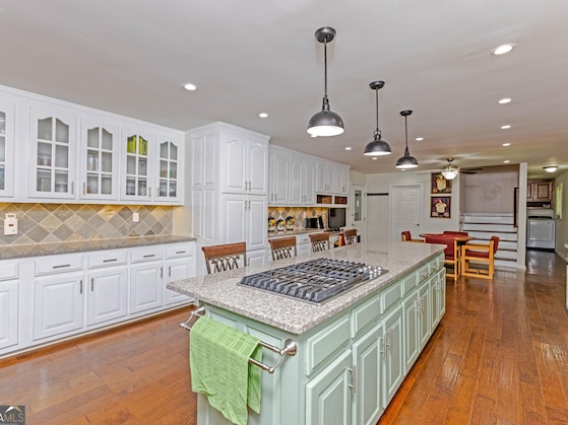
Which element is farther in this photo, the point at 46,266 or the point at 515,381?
the point at 46,266

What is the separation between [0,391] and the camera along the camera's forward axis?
2125 millimetres

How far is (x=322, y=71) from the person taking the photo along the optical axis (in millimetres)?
2252

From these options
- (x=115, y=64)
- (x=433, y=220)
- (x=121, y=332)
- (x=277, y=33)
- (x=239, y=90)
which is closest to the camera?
(x=277, y=33)

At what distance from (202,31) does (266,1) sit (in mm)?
490

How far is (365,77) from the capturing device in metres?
2.35

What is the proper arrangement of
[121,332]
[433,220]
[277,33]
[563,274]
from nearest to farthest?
[277,33], [121,332], [563,274], [433,220]

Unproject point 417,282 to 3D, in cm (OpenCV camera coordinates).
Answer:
(111, 58, 240)

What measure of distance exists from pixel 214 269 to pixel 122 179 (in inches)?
81.1

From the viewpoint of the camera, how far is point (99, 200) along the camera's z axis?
10.9 feet

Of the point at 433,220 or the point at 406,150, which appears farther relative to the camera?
the point at 433,220

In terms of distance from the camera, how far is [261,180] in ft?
13.7

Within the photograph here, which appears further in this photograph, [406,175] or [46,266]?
[406,175]

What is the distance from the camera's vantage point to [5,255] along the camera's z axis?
249cm

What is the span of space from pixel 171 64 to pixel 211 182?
5.63 ft

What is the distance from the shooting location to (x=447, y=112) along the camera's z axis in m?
3.15

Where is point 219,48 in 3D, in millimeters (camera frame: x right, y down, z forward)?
(-434, -1118, 1959)

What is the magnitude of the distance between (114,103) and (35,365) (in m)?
2.53

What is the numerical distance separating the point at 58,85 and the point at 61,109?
499 mm

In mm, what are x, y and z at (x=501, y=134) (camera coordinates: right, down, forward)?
(3050, -1099, 4038)

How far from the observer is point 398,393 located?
2.13m

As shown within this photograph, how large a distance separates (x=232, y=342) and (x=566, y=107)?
12.9 ft

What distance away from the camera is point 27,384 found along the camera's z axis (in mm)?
2200
